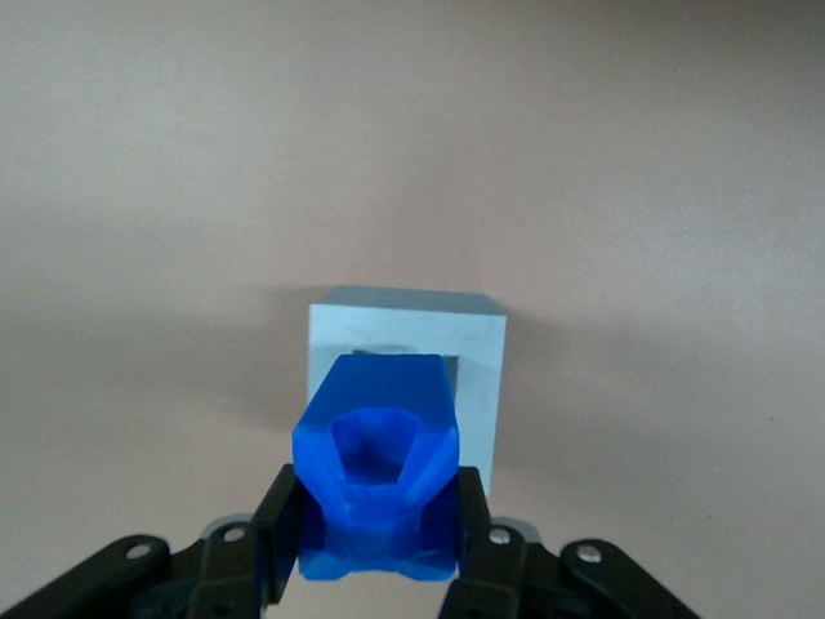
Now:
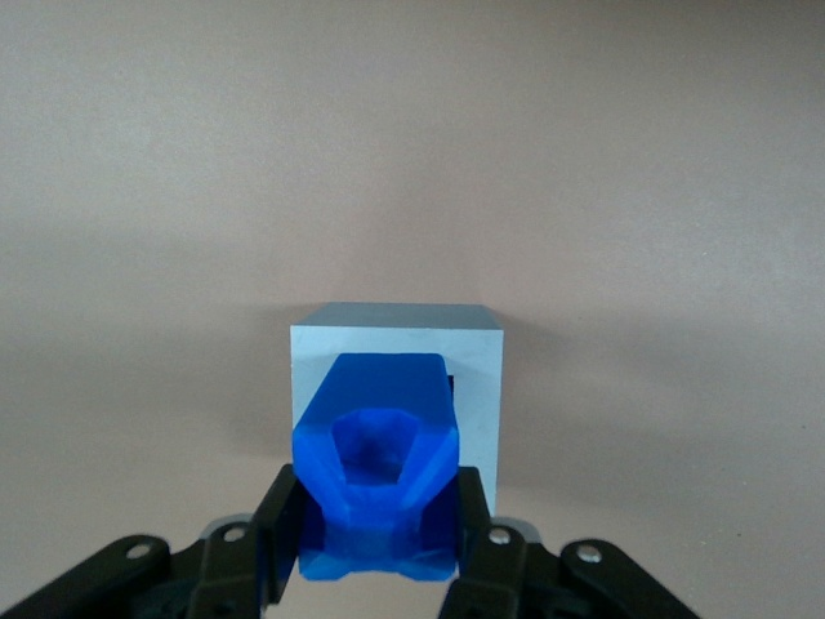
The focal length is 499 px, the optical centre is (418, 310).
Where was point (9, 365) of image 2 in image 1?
[26, 333]
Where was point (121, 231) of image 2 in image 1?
[142, 208]
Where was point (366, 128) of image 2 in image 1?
[383, 122]
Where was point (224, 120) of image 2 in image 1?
[248, 107]
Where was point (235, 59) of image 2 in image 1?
[261, 50]
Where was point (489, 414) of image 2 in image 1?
[491, 392]
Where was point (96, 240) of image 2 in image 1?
[117, 216]
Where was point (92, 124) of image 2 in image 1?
[119, 104]
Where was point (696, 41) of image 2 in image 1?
[692, 58]
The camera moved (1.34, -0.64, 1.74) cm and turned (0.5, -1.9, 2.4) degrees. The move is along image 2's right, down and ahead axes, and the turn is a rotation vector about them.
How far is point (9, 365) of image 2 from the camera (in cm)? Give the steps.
Same point in image 1: (26, 333)
Lens distortion: small
Corrected for the turn = (26, 333) rotated by (-0.5, 1.9, -2.4) degrees = (53, 352)
Parallax in x = 53 - 9 = 44 px
Pixels from centre = 53 - 418 = -365 px
Depth = (focal length * move right - pixels from centre * move ahead) / parallax = (499 * 1.34 - (-365) * 1.74) / 44 = (668.66 - (-635.1)) / 44 = 1303.76 / 44 = 29.6 cm
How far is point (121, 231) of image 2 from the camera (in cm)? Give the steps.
Same point in image 1: (142, 208)
Lens distortion: small
Corrected for the turn = (142, 208) rotated by (-0.5, 1.9, -2.4) degrees = (160, 225)
Parallax in x = 160 - 121 = 39 px
Pixels from centre = 160 - 418 = -258 px
Depth = (focal length * move right - pixels from centre * move ahead) / parallax = (499 * 1.34 - (-258) * 1.74) / 39 = (668.66 - (-448.92)) / 39 = 1117.58 / 39 = 28.7 cm
